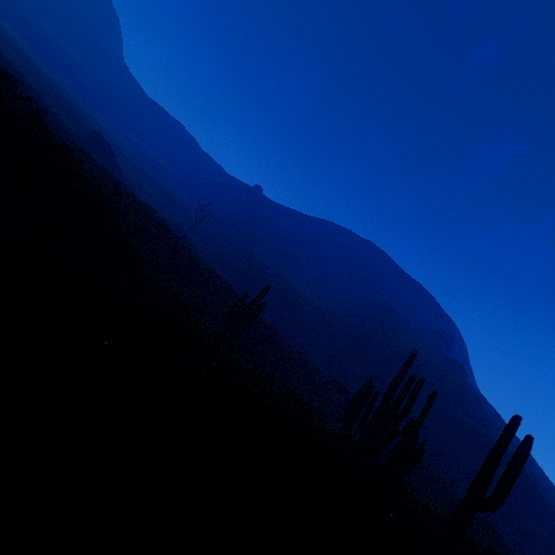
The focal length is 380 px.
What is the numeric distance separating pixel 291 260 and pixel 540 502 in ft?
174

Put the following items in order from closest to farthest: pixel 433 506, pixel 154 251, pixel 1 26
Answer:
pixel 433 506 < pixel 154 251 < pixel 1 26

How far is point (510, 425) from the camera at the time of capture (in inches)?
360

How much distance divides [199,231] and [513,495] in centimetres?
5693

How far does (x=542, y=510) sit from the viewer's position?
4054cm

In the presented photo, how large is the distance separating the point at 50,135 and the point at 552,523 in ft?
179

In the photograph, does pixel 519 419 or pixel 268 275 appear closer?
pixel 519 419

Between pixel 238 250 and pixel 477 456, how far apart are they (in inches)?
1752

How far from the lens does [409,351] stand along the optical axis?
193ft

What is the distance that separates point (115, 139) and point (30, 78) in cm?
2610

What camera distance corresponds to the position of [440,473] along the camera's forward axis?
35099mm

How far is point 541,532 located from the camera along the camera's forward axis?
1427 inches

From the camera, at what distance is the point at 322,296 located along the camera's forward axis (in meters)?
71.7

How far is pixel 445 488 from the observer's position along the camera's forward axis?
88.0 ft

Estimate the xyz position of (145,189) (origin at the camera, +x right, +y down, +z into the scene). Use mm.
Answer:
(-22360, -15138, 66748)

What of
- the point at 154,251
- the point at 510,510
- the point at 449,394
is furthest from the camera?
the point at 449,394

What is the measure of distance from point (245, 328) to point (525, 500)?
40150mm

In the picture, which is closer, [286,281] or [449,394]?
[449,394]

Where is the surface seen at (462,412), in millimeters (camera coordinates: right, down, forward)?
(25375, 18374, 51370)

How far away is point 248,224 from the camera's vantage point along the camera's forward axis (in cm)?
7961

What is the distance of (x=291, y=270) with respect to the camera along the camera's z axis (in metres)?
73.6

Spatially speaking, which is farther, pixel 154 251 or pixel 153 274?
pixel 154 251

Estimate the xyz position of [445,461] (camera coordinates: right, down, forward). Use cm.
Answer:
(1823, 1980, 4091)
